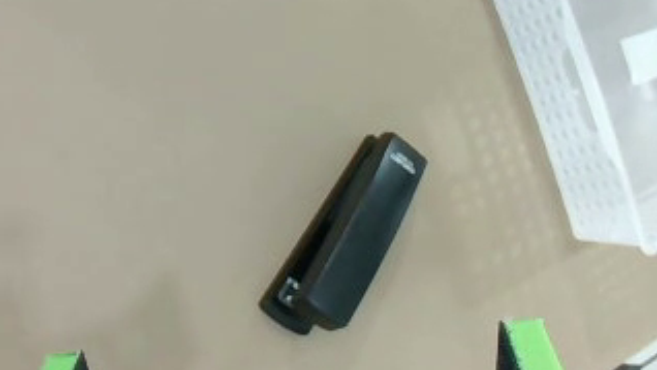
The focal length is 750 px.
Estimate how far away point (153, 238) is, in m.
0.40
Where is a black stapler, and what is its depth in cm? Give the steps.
Position in the image: (343, 234)
Endpoints: (292, 330), (411, 146)
Span in pixels = √((411 - 292)² + (330 - 146)²) = 219 px
Physical span ≈ 12.0 cm
Depth = focal length · physical span / span in pixels = 750 · 12.0 / 219 = 41.1 cm
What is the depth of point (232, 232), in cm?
40.9
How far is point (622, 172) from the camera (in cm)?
39.3
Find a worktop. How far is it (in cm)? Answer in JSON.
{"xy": [77, 11], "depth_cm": 40.4}
